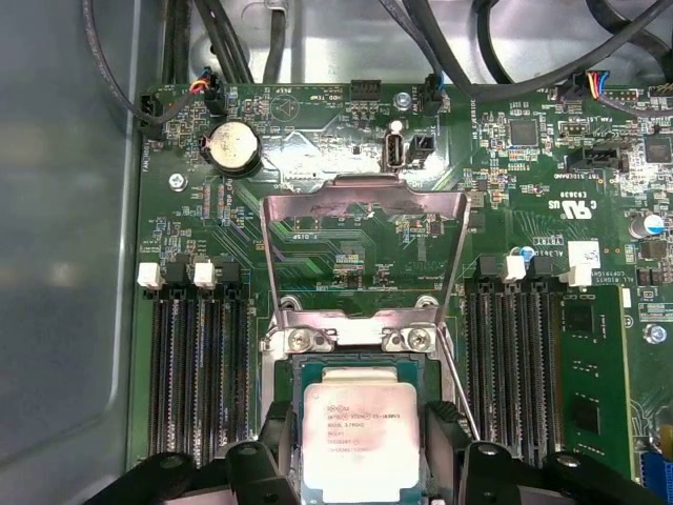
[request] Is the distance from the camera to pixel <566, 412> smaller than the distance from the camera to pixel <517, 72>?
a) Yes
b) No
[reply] a
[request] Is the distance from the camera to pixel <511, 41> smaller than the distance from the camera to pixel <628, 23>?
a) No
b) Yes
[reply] a
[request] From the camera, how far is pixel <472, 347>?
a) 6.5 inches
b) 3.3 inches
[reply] a
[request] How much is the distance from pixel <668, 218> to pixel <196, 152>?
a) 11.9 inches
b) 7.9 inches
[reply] b
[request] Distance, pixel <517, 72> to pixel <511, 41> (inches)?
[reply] 0.6 inches
